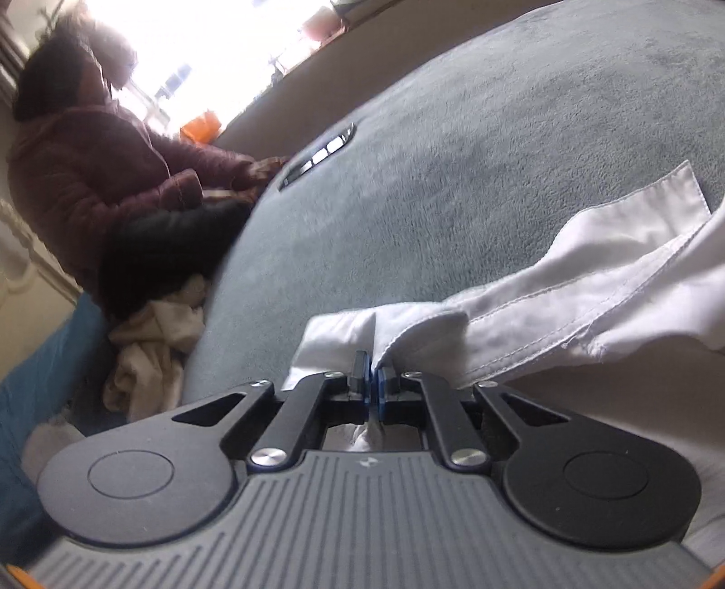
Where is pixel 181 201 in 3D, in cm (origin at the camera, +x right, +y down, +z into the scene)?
(-31.3, -16.0, 48.7)

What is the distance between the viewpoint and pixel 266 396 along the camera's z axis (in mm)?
85

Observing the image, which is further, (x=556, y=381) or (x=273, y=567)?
(x=556, y=381)

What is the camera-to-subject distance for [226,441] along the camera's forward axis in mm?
62

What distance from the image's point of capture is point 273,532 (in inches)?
1.59

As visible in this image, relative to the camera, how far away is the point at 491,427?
75mm

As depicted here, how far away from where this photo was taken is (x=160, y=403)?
32.3 centimetres

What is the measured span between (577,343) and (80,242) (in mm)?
647

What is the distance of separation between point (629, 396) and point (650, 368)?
0.014 m

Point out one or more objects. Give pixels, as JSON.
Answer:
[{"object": "maroon jacket", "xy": [91, 172]}, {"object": "white shirt", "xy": [567, 281]}]

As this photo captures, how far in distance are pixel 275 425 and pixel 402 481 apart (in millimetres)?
32

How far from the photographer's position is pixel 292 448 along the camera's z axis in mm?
62

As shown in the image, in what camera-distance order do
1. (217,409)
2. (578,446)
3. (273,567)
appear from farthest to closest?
(217,409)
(578,446)
(273,567)

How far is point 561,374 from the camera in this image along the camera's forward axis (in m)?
0.114

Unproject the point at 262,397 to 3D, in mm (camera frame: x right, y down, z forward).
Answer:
(-28, 26, 83)

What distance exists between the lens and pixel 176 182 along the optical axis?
485mm

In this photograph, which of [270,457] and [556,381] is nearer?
[270,457]

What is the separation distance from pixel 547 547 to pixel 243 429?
0.216ft
